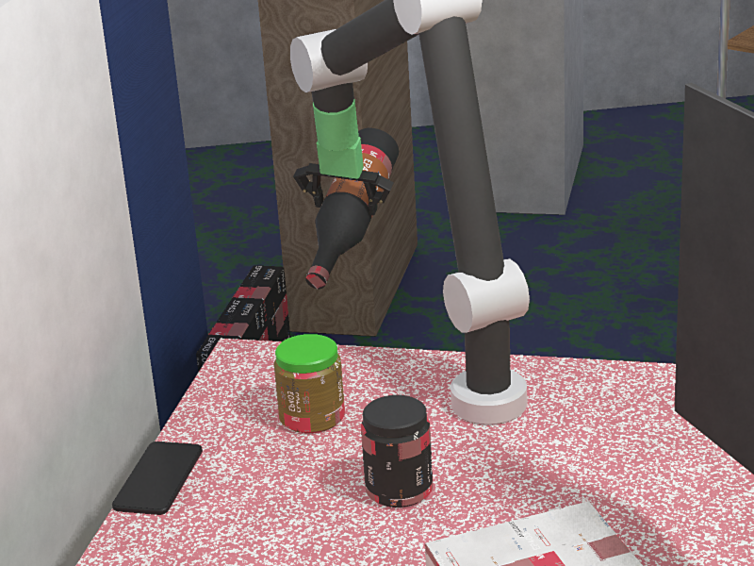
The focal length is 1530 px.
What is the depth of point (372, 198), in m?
2.227
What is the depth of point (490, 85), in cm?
411.1
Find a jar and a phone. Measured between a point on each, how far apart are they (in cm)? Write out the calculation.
Jar: pixel (309, 383), depth: about 191.9 cm
Phone: pixel (157, 478), depth: about 187.1 cm
Offset in the image plane: about 21.6 cm
Depth offset = 191.9 - 187.1 = 4.8 cm
Total distance = sqrt(offset in the image plane^2 + depth offset^2) = sqrt(21.6^2 + 4.8^2) = 22.1 cm
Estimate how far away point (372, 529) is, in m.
1.764
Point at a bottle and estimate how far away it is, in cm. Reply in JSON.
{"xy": [349, 207], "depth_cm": 223.0}
